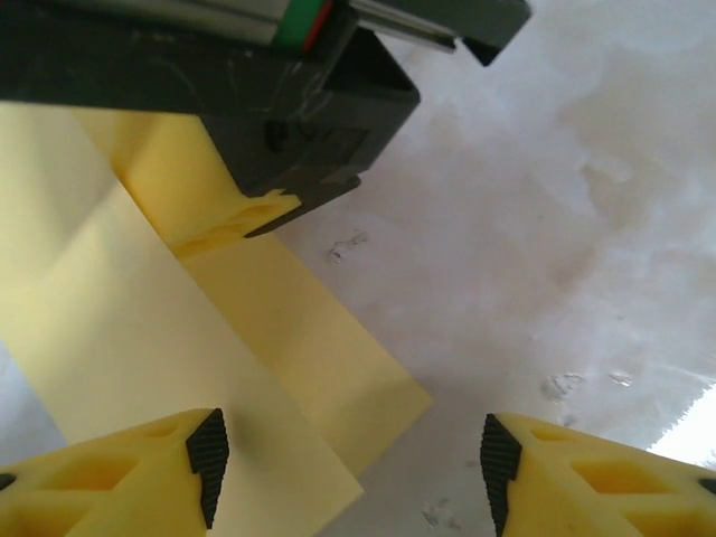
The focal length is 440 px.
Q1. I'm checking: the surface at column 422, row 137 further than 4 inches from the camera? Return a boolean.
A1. True

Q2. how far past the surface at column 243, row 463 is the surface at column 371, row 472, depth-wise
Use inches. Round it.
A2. 1

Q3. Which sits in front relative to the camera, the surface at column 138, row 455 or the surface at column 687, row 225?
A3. surface at column 138, row 455

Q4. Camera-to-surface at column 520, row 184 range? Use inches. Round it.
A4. 5

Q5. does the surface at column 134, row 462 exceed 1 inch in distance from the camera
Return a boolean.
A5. True

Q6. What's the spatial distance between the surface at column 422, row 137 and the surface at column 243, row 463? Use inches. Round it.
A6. 4

